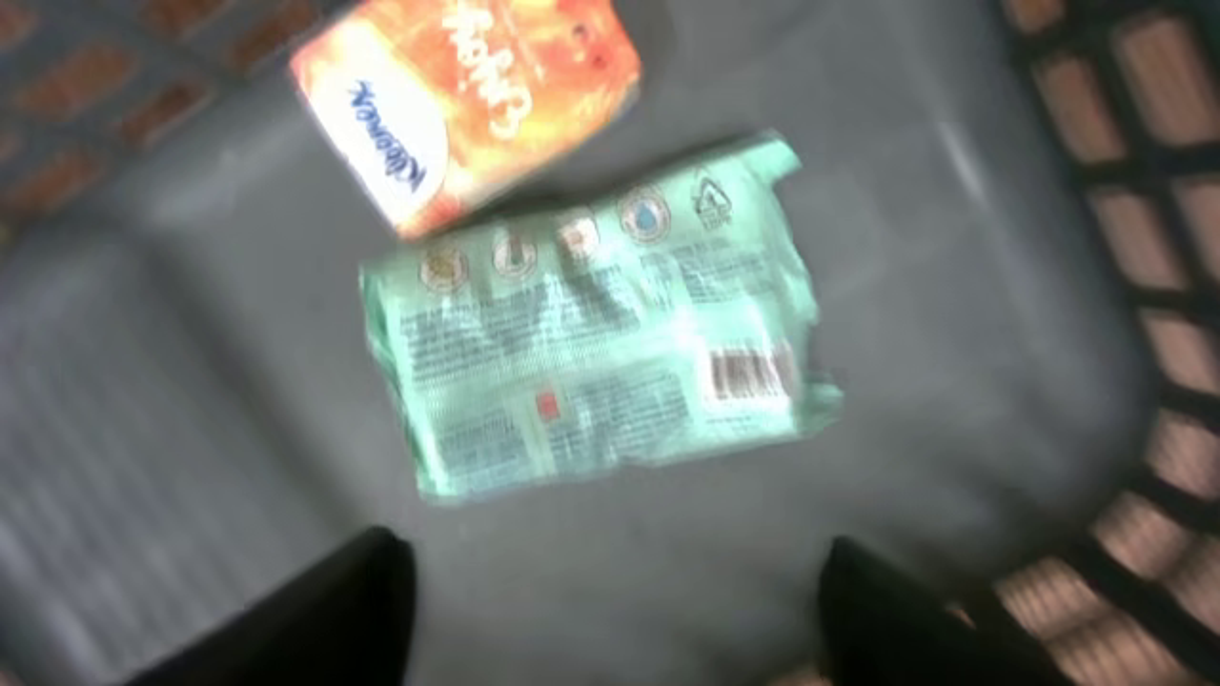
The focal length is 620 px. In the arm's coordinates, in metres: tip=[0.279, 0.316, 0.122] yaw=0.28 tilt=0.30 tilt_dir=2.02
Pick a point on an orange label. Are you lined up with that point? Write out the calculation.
Orange label: at (460, 88)
Spot straight below the gripper: (623, 420)
Gap right in the image ≈ -0.042 m
Gap up in the image ≈ 0.086 m
Image right, in the arm's axes = (cos(yaw), sin(yaw)) = (cos(0.28), sin(0.28)) = (0.961, 0.276)
Image up, in the arm's axes = (-sin(yaw), cos(yaw)) = (-0.276, 0.961)
Move = gap right * image right + gap up * image up = -0.042 * (0.961, 0.276) + 0.086 * (-0.276, 0.961) = (-0.064, 0.071) m
Target = tip + move = (0.279, 0.316) + (-0.064, 0.071) = (0.215, 0.387) m
Distance to move = sqrt((-0.064)^2 + 0.071^2) = 0.096 m
Lined up (within 0.02 m)? 0.096 >= 0.02, so no
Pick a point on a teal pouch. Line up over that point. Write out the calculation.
Teal pouch: at (591, 330)
Spot straight below the gripper: (623, 420)
Gap right in the image ≈ -0.009 m
Gap up in the image ≈ 0.026 m
Image right, in the arm's axes = (cos(yaw), sin(yaw)) = (cos(0.28), sin(0.28)) = (0.961, 0.276)
Image up, in the arm's axes = (-sin(yaw), cos(yaw)) = (-0.276, 0.961)
Move = gap right * image right + gap up * image up = -0.009 * (0.961, 0.276) + 0.026 * (-0.276, 0.961) = (-0.016, 0.023) m
Target = tip + move = (0.279, 0.316) + (-0.016, 0.023) = (0.263, 0.339) m
Distance to move = sqrt((-0.016)^2 + 0.023^2) = 0.028 m
Lined up already (within 0.02 m)? 0.028 >= 0.02, so no
